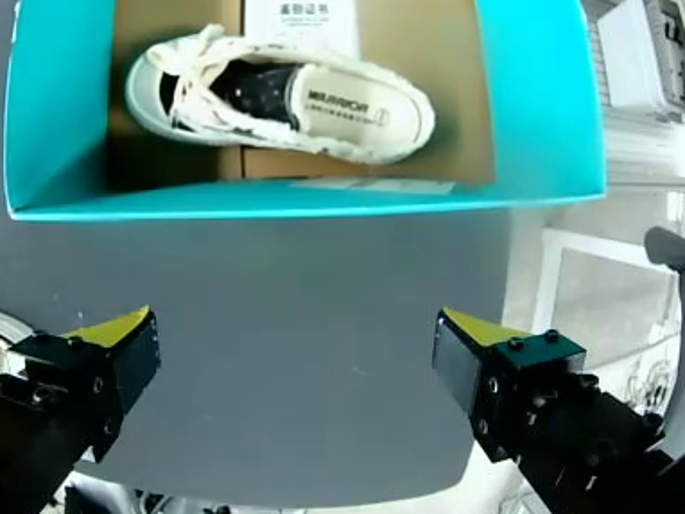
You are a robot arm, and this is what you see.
(1) For this image, determine the depth of the spot at (6, 122).
1: 30.9 cm
2: 4.0 cm
3: 15.6 cm
4: 7.9 cm
Solution: 3
(2) Say the depth of the spot at (156, 36).
1: 28.9 cm
2: 78.2 cm
3: 17.6 cm
4: 47.6 cm
Solution: 1
(3) how far away is the spot at (544, 162) from the camera in this shot
1: 17.9 cm
2: 27.6 cm
3: 11.6 cm
Solution: 2
(4) Tell me how far into the scene the spot at (130, 301) sits, measured from the camera.
1: 34.2 cm
2: 106.6 cm
3: 60.4 cm
Solution: 1
